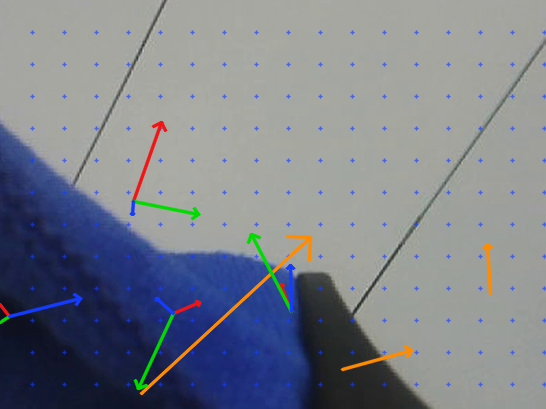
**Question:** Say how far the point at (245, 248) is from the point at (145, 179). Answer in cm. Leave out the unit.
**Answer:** 13.9

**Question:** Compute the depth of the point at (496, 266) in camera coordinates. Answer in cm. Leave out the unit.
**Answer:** 69.3

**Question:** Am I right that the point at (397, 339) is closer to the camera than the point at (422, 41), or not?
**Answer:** No

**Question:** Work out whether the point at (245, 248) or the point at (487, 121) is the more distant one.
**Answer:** point at (245, 248)

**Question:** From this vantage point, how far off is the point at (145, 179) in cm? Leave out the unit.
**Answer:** 78.6

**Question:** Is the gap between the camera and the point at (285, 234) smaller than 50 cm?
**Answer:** No

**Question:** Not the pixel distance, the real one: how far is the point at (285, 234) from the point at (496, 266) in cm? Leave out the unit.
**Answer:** 22.1

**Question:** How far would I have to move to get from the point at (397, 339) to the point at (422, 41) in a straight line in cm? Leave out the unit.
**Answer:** 32.1

